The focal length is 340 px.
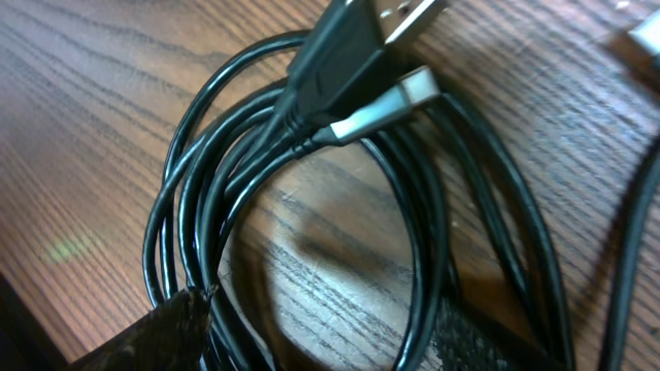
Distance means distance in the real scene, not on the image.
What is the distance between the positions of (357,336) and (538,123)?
0.086m

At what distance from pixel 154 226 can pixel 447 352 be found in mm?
112

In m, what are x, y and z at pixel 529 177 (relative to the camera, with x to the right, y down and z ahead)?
(0.054, -0.002, 0.088)

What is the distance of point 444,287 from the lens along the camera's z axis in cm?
9.6

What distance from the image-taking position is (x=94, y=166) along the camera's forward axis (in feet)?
0.507

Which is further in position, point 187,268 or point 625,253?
point 187,268

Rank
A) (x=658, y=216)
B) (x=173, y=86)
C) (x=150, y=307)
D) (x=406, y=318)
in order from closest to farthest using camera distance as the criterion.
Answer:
(x=658, y=216) < (x=406, y=318) < (x=173, y=86) < (x=150, y=307)

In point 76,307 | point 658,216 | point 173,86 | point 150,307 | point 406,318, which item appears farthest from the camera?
point 76,307

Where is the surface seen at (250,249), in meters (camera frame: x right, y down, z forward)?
(-0.029, 0.025, 0.126)

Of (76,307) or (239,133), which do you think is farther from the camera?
(76,307)

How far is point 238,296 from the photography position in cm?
13.2

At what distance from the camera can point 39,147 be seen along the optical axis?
6.64 inches

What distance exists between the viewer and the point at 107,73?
14.2cm

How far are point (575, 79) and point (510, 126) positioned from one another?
17 mm

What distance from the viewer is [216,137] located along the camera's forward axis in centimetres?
11.5

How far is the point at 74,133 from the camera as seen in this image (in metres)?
0.156

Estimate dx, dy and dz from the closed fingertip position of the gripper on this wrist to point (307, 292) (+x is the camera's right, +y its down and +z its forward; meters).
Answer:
(-0.007, 0.004, 0.025)

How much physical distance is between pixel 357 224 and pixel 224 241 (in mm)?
50

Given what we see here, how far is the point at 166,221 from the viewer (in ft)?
0.432

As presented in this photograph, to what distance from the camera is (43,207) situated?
0.574ft

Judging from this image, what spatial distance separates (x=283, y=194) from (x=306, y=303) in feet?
0.132

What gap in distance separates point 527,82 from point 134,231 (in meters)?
0.160

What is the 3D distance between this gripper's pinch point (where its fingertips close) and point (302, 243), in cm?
2.8

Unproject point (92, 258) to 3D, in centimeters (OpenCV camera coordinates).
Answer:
(-11.7, 3.7, 16.5)

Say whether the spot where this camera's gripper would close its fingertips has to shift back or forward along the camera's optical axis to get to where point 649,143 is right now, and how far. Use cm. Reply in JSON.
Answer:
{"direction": "back", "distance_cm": 1.7}

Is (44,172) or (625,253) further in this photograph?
(44,172)

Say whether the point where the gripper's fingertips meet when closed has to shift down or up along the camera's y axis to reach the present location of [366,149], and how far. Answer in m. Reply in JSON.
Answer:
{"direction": "up", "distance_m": 0.045}
